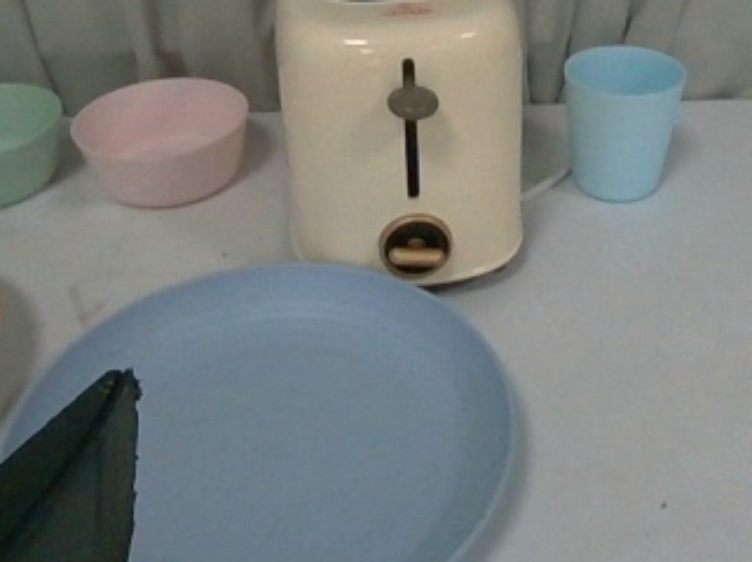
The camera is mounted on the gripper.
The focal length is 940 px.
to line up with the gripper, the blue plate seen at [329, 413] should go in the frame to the right.
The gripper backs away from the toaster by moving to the right.
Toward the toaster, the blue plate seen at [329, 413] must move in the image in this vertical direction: up.
